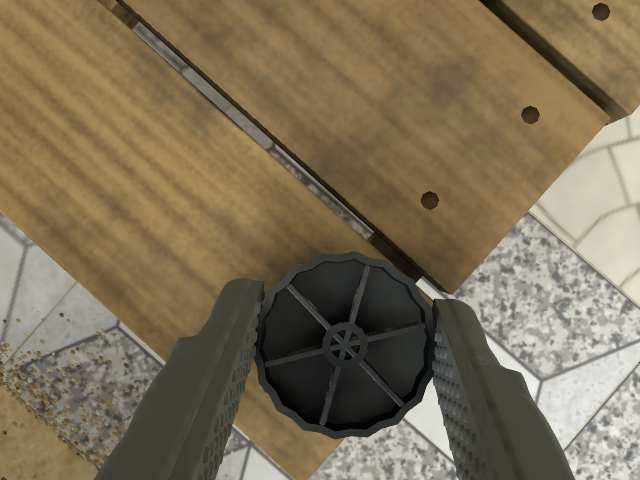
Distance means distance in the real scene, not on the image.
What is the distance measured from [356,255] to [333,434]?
0.05 m

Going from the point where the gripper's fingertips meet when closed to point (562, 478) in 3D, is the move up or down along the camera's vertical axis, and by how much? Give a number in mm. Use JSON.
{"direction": "down", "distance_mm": 17}

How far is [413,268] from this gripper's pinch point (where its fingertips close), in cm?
4.7

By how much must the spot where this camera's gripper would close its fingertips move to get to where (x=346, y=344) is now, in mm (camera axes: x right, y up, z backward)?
(0, -6, 14)

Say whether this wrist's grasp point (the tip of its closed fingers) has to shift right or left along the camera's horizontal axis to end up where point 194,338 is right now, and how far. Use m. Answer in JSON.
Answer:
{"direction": "left", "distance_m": 0.035}

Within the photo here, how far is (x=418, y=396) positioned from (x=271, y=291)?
0.05 metres

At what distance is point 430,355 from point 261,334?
45 mm

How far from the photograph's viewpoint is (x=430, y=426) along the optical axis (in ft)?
1.55

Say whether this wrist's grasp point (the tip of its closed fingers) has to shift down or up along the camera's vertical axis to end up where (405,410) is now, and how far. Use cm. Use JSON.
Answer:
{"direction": "down", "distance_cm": 2.3}

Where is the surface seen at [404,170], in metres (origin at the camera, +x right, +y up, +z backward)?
(0.027, 0.022, -0.185)

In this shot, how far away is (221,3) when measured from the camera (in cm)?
18.7

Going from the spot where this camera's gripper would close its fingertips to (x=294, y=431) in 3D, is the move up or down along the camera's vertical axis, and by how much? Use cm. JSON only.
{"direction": "down", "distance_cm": 3.9}

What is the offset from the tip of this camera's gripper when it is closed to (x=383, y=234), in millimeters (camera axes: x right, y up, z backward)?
(13, 24, -19)

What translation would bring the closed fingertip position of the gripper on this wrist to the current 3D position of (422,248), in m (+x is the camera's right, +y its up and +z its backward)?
(0.025, 0.019, -0.018)

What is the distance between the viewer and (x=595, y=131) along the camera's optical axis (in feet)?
0.61

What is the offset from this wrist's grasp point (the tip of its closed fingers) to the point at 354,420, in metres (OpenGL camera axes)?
(0.002, -0.027, 0.010)

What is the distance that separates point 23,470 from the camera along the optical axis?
475mm

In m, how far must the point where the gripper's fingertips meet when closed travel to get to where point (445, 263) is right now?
0.04

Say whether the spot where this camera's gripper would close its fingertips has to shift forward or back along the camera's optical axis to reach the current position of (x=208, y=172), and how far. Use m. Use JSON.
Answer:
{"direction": "forward", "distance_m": 0.019}

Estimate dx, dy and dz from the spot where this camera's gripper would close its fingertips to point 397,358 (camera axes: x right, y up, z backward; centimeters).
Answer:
(1.4, -1.1, 0.9)
